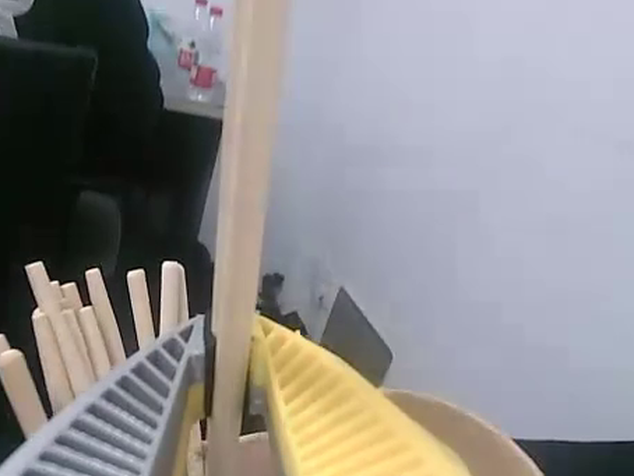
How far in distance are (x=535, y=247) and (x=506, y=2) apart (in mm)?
329

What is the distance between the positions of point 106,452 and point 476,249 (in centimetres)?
85.3

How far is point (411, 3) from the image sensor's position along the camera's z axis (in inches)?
40.43

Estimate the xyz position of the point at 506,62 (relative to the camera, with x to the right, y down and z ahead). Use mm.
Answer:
(250, -234, 855)

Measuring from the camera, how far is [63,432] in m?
0.09

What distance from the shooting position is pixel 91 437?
90 mm

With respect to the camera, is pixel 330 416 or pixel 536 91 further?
pixel 536 91

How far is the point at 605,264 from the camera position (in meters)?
0.73

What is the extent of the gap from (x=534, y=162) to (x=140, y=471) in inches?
31.42

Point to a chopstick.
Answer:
(259, 66)

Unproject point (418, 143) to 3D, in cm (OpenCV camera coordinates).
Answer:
(15.9, -15.0, 100.8)

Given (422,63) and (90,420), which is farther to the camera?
(422,63)

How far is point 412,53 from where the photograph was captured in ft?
3.35

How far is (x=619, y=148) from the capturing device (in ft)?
2.36

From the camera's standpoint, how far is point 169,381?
0.10 meters

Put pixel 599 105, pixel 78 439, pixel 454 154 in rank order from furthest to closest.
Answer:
pixel 454 154, pixel 599 105, pixel 78 439

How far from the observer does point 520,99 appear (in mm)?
836

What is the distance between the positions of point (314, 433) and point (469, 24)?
2.981 ft
